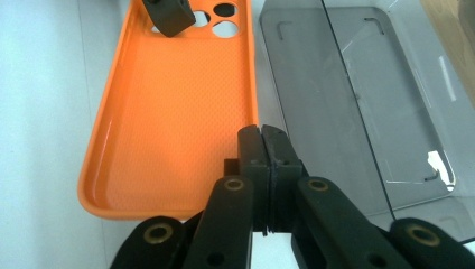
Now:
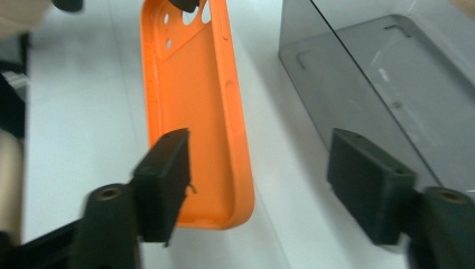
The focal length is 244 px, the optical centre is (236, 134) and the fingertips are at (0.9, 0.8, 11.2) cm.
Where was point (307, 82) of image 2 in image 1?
[282, 55]
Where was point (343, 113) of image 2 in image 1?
[310, 96]
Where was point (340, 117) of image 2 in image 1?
[307, 99]
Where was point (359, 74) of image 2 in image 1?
[331, 60]
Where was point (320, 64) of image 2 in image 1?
[301, 40]
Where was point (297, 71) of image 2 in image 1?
[274, 40]
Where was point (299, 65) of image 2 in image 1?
[278, 35]
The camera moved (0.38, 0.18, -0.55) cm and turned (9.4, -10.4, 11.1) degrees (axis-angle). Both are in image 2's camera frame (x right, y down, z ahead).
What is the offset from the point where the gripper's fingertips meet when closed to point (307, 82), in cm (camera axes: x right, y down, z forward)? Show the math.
In image 1: (282, 55)
Lens distortion: small
Without the rotation = (282, 55) rotated by (-9.4, 10.4, -11.1) degrees = (314, 83)
Parallax in x = 314 - 307 = 7 px, too small to triangulate
Estimated depth ≈ 21.3 cm
Right of the camera = (x - centre x) · depth / focal length = (307 - 236) · 21.3 / 244 = 6.2 cm
Down from the camera = (y - centre y) · depth / focal length = (82 - 134) · 21.3 / 244 = -4.5 cm
Offset = (right, down, depth) - fingertips = (6.2, -4.5, 21.3) - (0.9, 0.8, 11.2) = (5.3, -5.3, 10.1) cm
Between the fingers? no
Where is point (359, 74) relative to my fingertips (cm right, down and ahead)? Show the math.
In image 1: (331, 60)
Lens distortion: small
Without the rotation = (331, 60) rotated by (-9.4, 10.4, -11.1) degrees = (367, 76)
Parallax in x = 367 - 359 = 8 px, too small to triangulate
Estimated depth ≈ 13.6 cm
Right of the camera = (x - centre x) · depth / focal length = (359 - 236) · 13.6 / 244 = 6.9 cm
Down from the camera = (y - centre y) · depth / focal length = (74 - 134) · 13.6 / 244 = -3.3 cm
Offset = (right, down, depth) - fingertips = (6.9, -3.3, 13.6) - (0.9, 0.8, 11.2) = (6.0, -4.1, 2.4) cm
Between the fingers? no
